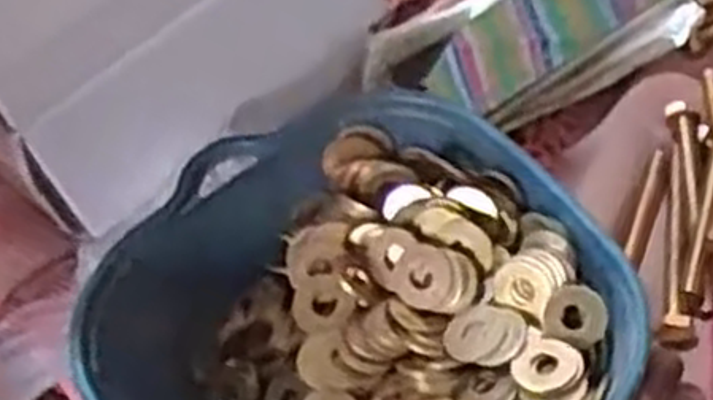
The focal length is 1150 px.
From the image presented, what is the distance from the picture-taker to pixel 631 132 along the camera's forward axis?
53.3cm

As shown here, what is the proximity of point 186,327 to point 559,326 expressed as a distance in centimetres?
14.9

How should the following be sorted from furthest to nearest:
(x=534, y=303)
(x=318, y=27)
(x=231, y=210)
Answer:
(x=318, y=27) > (x=231, y=210) > (x=534, y=303)

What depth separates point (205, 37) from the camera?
0.49 m

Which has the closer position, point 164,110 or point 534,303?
point 534,303

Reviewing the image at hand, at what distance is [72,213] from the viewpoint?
514 millimetres

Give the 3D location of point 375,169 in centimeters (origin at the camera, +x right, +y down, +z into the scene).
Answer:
(0.9, -1.3, 49.2)

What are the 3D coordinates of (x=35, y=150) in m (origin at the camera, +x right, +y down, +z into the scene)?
(-0.121, -0.018, 0.473)

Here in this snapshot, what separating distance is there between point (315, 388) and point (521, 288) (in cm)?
9.1

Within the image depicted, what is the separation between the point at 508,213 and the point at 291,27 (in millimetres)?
140

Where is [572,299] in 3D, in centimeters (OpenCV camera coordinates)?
(8.1, 3.7, 42.8)

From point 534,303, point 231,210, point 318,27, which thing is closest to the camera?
point 534,303

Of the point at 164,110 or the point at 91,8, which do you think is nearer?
the point at 91,8

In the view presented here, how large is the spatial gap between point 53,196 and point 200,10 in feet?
0.33

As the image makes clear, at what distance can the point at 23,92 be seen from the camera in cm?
45.4

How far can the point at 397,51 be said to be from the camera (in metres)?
0.57

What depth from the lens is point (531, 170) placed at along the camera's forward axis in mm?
463

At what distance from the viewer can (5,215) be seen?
1.884 feet

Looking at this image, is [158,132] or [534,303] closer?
[534,303]

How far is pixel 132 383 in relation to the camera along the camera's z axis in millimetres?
454

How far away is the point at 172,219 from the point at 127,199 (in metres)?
0.06

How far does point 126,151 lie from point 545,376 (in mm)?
200

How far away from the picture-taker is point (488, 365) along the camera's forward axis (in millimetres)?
428
